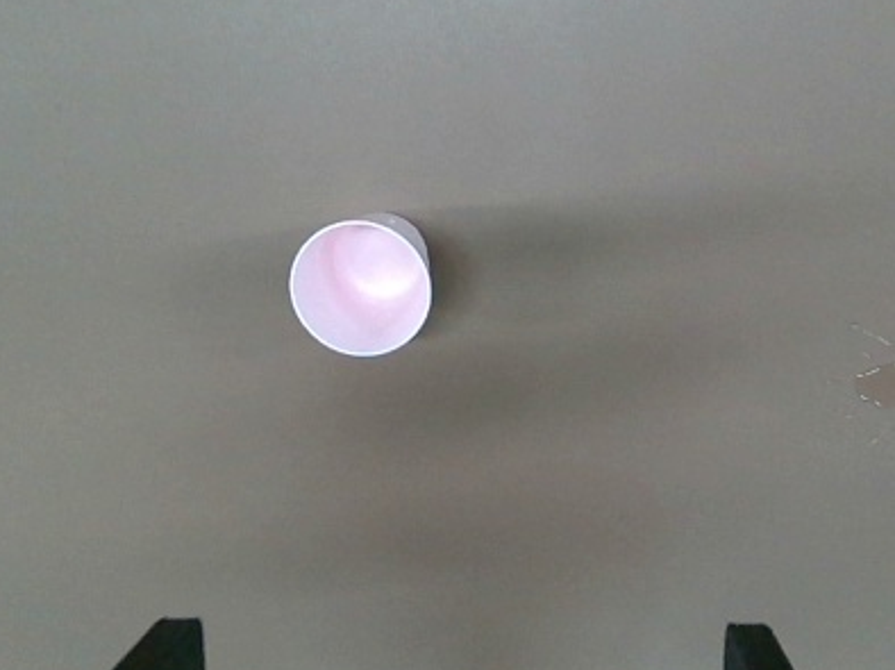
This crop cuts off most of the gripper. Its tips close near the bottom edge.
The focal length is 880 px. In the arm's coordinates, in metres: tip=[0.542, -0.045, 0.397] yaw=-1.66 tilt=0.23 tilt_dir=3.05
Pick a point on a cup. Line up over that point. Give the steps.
Cup: pixel (360, 275)
Going straight down, the gripper lands at: (507, 210)
Error right in the picture ≈ -0.091 m
Error up in the picture ≈ -0.035 m
Picture right, in the arm's axes = (cos(yaw), sin(yaw)) = (cos(-1.66), sin(-1.66)) = (-0.089, -0.996)
Picture up, in the arm's axes = (-sin(yaw), cos(yaw)) = (0.996, -0.089)
Move = error right × picture right + error up × picture up = -0.091 × (-0.089, -0.996) + (-0.035) × (0.996, -0.089) = (-0.027, 0.094) m
New position = tip + move = (0.542, -0.045) + (-0.027, 0.094) = (0.515, 0.049) m
Distance to move = √((-0.027)² + 0.094²) = 0.098 m
Already lined up (within 0.02 m)? 0.098 ≥ 0.02, so no
